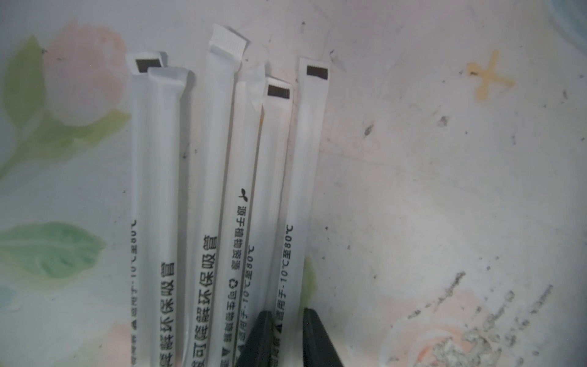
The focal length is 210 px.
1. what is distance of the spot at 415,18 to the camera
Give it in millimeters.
98
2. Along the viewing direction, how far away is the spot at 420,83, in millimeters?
98
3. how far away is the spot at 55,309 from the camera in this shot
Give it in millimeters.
94
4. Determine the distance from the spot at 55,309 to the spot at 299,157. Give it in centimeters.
13.0
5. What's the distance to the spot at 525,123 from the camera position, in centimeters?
10.0
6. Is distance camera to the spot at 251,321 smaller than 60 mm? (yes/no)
No.
